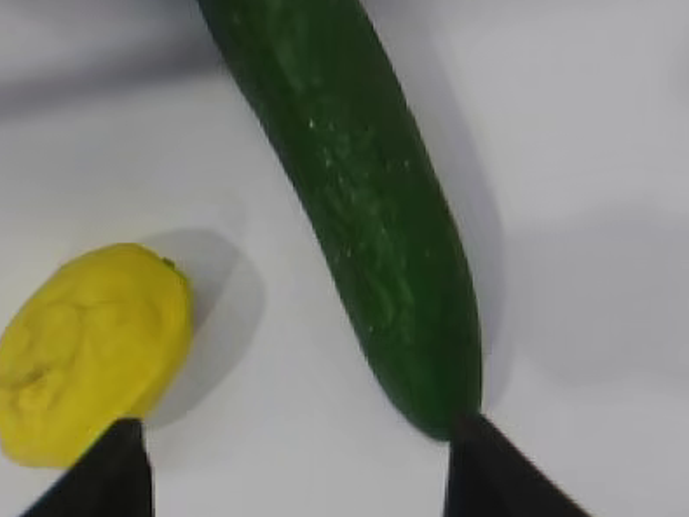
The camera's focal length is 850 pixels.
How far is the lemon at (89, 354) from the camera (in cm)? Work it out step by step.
Actual size ≈ 6.6 cm
Edges: (1, 443), (175, 269)
Apparent size = √((175 − 1)² + (443 − 269)²) = 246 px
Depth = focal length × actual size ÷ apparent size = 850 × 6.6 ÷ 246 = 22.8 cm
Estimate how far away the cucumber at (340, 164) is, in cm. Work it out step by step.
Actual size ≈ 3.8 cm
Edges: (295, 186), (416, 127)
Apparent size = √((416 − 295)² + (186 − 127)²) = 135 px
Depth = focal length × actual size ÷ apparent size = 850 × 3.8 ÷ 135 = 23.9 cm
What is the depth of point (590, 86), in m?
0.30
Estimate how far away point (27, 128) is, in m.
0.26
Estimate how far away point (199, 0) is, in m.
0.25
